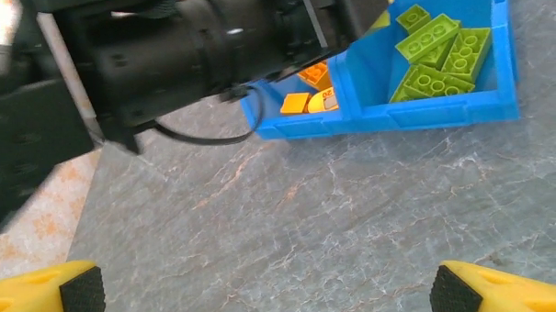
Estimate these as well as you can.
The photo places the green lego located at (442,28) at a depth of 16.3 inches.
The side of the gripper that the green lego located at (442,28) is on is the right.
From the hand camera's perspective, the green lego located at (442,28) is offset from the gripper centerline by 0.4 inches up.
